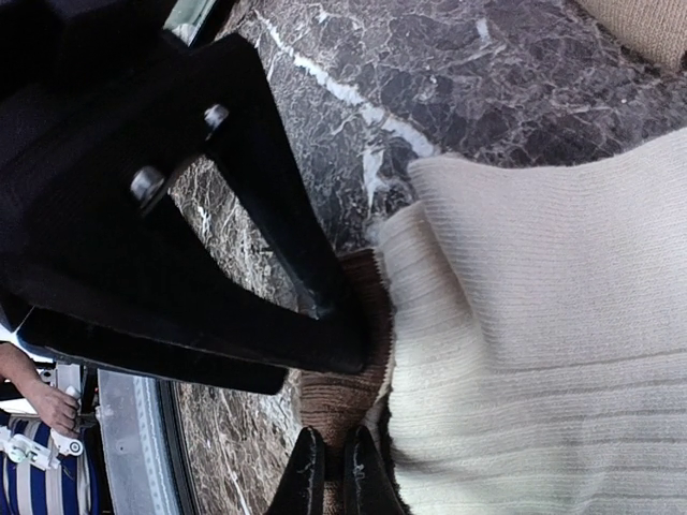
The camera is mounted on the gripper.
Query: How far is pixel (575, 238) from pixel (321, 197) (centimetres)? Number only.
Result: 8.8
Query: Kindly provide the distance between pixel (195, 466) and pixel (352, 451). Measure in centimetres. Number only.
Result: 16.9
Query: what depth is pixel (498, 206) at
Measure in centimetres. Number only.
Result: 7.1
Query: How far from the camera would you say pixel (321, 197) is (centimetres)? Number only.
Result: 13.0
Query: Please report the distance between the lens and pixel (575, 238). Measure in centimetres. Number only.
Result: 6.1
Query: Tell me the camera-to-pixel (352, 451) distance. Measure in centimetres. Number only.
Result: 7.9
